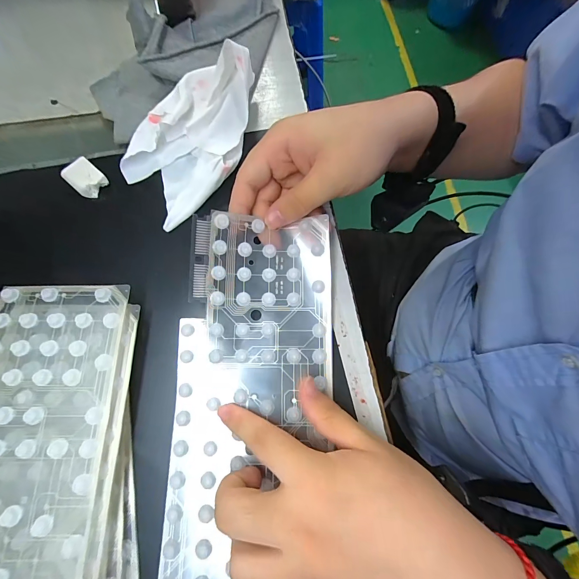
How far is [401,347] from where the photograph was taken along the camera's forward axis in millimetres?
376

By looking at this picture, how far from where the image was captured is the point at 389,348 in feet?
1.34

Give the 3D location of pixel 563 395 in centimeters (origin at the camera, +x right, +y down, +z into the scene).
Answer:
(17.9, 6.9, 20.1)

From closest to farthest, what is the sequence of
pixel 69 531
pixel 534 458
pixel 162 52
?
pixel 69 531 < pixel 534 458 < pixel 162 52

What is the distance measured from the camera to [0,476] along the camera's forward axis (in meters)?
0.19

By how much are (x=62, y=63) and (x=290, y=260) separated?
325 mm

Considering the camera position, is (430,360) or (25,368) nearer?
(25,368)

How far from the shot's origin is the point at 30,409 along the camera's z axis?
0.20 meters

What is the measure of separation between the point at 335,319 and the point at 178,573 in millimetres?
191

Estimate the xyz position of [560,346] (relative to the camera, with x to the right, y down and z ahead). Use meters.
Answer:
(0.173, 0.036, 0.197)

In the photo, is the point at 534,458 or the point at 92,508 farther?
the point at 534,458

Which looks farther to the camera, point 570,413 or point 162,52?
point 162,52

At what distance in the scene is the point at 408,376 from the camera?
35.5cm

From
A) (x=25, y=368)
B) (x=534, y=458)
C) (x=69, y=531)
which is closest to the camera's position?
(x=69, y=531)

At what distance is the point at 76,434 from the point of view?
0.19 m

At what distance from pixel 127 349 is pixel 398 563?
0.20m

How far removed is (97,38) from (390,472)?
0.46 m

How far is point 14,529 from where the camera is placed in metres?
0.18

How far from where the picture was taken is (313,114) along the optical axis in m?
0.21

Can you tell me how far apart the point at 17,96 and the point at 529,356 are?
51.0 centimetres

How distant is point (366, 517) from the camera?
0.15 m

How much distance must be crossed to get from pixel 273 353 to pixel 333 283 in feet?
0.24

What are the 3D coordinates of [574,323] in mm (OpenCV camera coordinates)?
(175, 21, 189)
